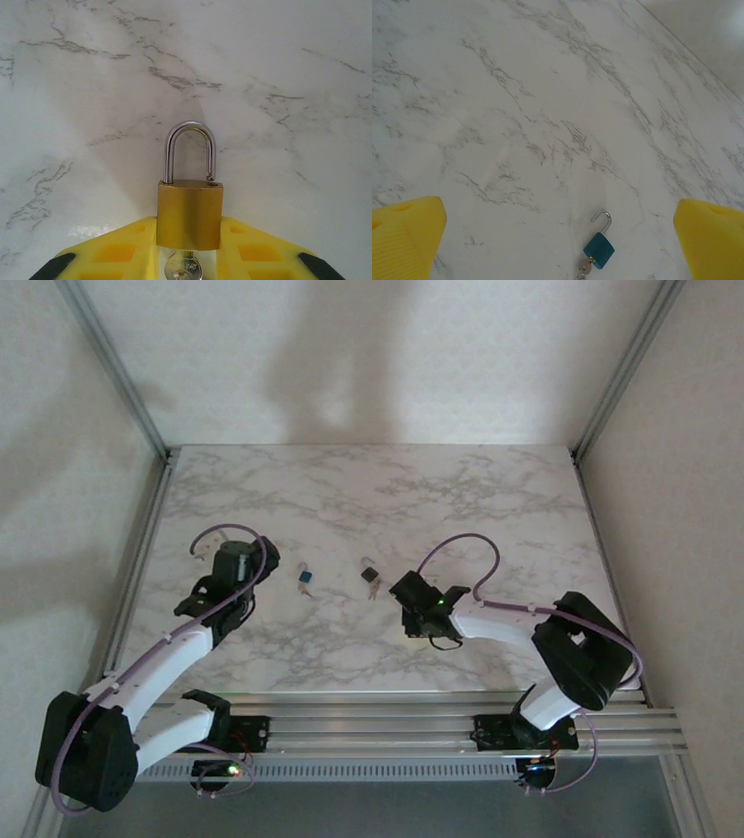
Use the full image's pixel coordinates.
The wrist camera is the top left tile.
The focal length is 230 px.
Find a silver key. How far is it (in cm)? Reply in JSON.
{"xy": [182, 269], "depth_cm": 9.1}
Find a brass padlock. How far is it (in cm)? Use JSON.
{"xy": [189, 213], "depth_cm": 8.3}
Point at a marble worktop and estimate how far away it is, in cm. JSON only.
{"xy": [279, 70], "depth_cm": 8.8}
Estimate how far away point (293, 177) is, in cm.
9.1
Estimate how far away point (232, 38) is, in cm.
8.9
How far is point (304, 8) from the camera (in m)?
0.086
